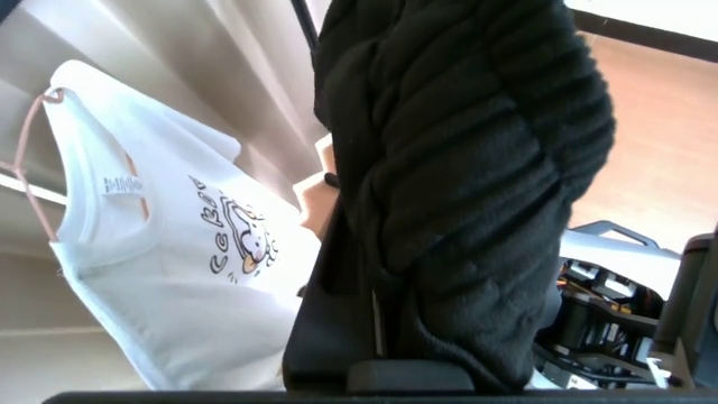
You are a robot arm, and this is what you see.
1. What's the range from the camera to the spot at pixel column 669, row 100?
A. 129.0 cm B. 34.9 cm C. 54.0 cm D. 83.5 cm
A.
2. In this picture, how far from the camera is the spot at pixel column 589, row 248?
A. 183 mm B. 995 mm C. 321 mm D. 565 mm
B.
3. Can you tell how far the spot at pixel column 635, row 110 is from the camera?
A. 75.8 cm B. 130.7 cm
B.
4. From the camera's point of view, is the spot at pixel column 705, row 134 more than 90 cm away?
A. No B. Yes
B.
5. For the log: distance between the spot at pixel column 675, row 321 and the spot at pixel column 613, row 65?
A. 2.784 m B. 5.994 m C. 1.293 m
C.
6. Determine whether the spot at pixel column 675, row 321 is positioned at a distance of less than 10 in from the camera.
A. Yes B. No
B.
